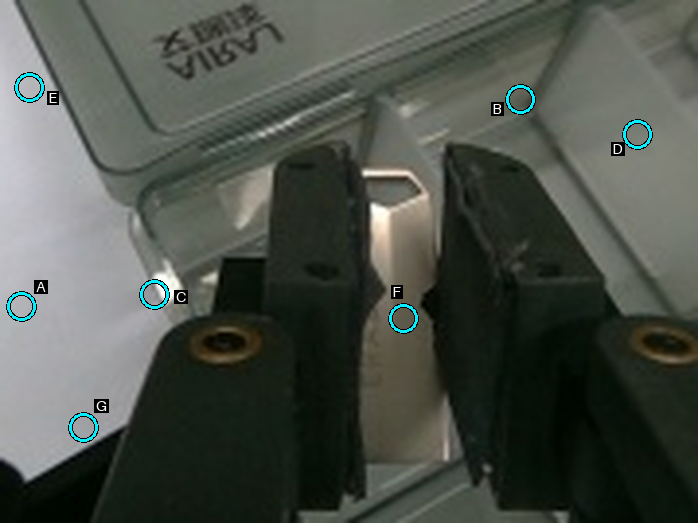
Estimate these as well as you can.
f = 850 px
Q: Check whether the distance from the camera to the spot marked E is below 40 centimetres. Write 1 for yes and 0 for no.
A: 1
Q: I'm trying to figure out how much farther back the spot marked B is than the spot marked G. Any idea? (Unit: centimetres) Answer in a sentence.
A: Subtracting the depth of the spot marked G from that of the spot marked B gives 3.1 centimetres.
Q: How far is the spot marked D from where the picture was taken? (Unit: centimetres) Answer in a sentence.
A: The spot marked D lies at roughly 17.2 centimetres from the camera.
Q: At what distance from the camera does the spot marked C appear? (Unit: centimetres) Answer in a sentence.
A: From where the picture was taken, the spot marked C is about 18.1 centimetres away.
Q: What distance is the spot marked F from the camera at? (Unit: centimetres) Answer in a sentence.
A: The depth of the spot marked F is 10.0 centimetres.
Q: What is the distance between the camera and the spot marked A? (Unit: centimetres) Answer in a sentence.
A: The camera sees the spot marked A at a depth of 17.7 centimetres.
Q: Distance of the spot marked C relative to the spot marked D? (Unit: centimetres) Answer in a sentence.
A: The spot marked C lies at a distance from the spot marked D of about 10.6 centimetres.
